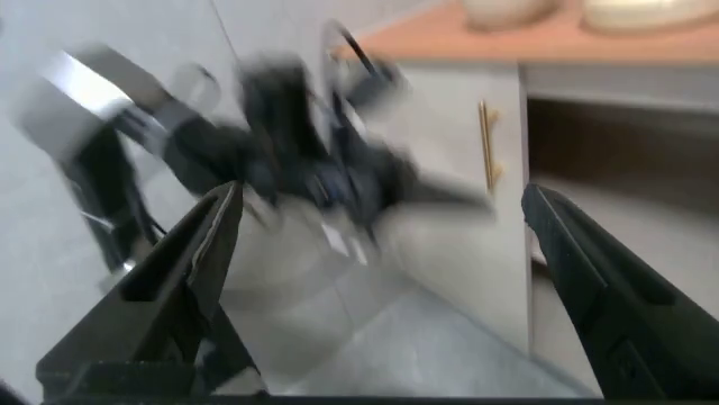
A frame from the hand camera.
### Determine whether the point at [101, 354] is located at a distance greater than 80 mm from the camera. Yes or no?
No.

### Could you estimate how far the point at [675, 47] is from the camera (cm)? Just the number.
31.8

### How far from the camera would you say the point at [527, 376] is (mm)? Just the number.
832

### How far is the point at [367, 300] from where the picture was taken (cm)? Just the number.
109.2

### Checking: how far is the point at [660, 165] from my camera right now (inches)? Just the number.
26.9

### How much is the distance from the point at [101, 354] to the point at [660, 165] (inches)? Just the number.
34.5

